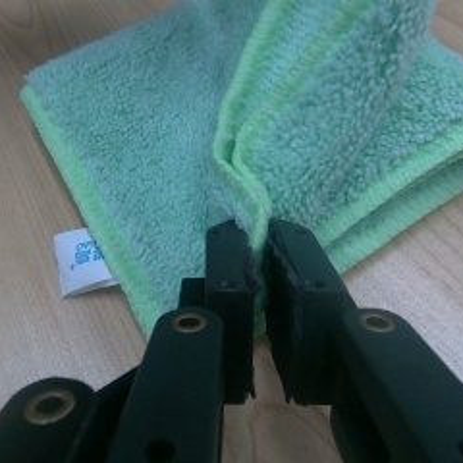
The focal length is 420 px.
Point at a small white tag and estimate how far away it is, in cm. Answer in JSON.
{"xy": [85, 274], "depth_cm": 12.5}
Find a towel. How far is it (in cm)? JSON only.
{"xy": [249, 110], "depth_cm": 10.5}
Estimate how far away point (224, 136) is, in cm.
10.2
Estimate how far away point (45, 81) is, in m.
0.145
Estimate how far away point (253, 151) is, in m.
0.100
